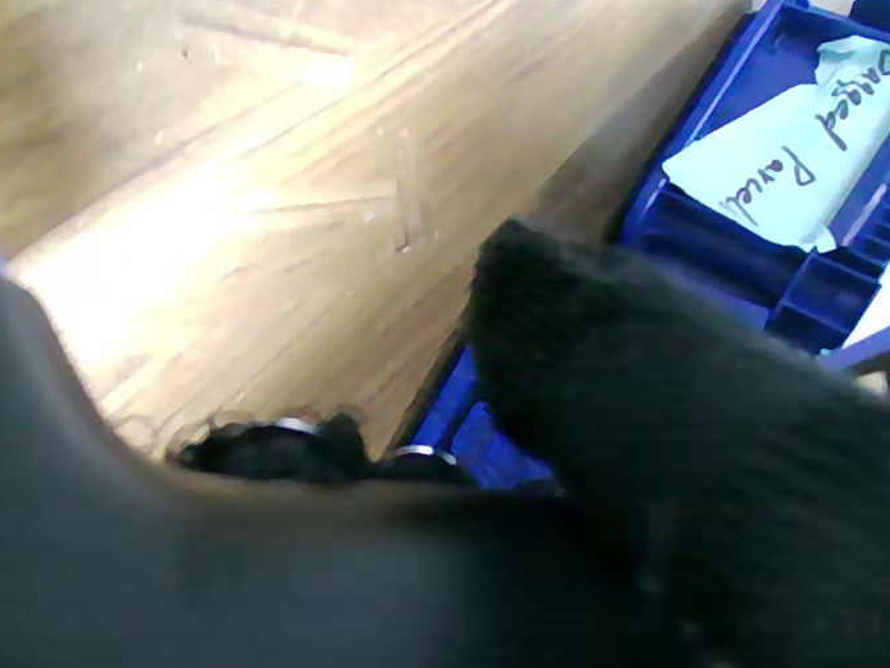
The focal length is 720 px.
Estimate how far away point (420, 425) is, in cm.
36.5
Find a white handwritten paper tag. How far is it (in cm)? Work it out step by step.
Position in the image: (775, 168)
Edge pixels: (739, 222), (860, 37)
Size in pixels = √((860 - 739)² + (222 - 37)²) = 221 px
Actual size ≈ 12.1 cm
Depth = focal length · actual size / size in pixels = 720 · 12.1 / 221 = 39.4 cm
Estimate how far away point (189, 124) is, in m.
0.157
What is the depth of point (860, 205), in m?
0.376
